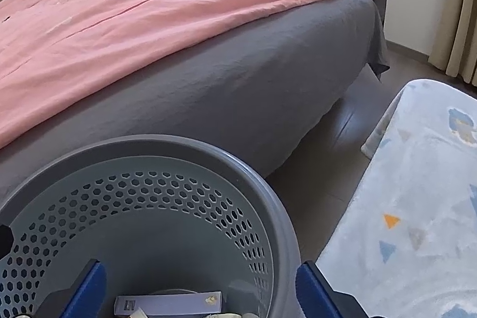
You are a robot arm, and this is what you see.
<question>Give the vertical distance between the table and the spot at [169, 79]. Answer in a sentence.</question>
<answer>It's 0.6 inches up.</answer>
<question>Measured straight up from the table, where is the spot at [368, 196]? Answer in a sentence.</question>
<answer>Its height is 0.0 inches.</answer>
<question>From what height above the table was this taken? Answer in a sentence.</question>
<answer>The camera is at 7.0 inches.</answer>
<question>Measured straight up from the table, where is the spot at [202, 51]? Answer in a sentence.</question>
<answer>Its height is 0.9 inches.</answer>
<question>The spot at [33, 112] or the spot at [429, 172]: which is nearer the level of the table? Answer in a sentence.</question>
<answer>It's the spot at [429, 172].</answer>
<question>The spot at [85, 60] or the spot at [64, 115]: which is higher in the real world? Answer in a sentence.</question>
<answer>The spot at [85, 60] is higher.</answer>
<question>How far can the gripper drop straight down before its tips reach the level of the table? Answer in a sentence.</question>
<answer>The tips are 2.3 inches up.</answer>
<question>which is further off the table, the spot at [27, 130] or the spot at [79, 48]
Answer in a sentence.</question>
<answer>The spot at [79, 48] is higher.</answer>
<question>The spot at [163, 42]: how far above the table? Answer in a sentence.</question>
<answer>It's 2.1 inches up.</answer>
